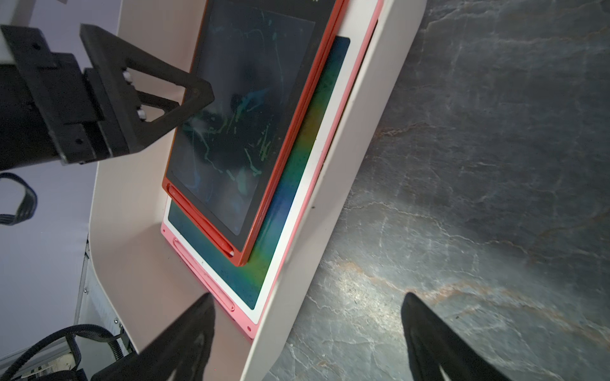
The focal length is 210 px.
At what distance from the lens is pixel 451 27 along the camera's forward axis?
0.447 feet

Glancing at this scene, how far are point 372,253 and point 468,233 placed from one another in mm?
62

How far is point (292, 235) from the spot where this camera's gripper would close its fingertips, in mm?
78

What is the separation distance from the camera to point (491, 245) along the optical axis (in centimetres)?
12.9

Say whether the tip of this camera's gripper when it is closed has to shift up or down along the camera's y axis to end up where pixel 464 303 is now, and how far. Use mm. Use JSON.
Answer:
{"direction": "down", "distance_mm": 19}

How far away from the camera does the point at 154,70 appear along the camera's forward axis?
0.145 m

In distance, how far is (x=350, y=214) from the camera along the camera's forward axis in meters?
0.171

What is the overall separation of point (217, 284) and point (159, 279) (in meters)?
0.072

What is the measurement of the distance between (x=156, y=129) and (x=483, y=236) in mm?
219

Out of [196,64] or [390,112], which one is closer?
[390,112]

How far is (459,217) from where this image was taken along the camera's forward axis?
0.136 m

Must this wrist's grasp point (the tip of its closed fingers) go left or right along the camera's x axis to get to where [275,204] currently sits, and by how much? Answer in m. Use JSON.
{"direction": "left", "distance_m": 0.027}

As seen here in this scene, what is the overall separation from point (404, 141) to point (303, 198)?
0.082m

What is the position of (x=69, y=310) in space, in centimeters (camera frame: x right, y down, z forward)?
(-54.2, 26.6, 48.6)

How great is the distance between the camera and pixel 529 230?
120mm

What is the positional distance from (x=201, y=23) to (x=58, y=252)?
20.74 inches

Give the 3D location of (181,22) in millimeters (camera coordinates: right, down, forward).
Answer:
(-126, -152, 213)

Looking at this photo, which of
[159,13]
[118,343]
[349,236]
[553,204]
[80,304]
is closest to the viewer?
[553,204]

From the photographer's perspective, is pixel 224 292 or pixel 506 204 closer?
pixel 506 204

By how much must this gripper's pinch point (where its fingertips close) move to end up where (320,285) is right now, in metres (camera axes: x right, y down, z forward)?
(0.012, 0.031, 0.090)

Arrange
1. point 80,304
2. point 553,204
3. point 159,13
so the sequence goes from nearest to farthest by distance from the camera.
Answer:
point 553,204, point 159,13, point 80,304

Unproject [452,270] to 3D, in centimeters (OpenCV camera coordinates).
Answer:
(9.5, 5.1, 13.9)

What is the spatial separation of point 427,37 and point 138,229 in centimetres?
33.9

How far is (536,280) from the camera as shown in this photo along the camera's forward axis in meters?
0.119

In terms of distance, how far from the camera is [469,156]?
13.3cm

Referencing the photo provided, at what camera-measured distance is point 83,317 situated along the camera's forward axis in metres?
0.483

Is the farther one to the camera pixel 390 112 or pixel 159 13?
pixel 159 13
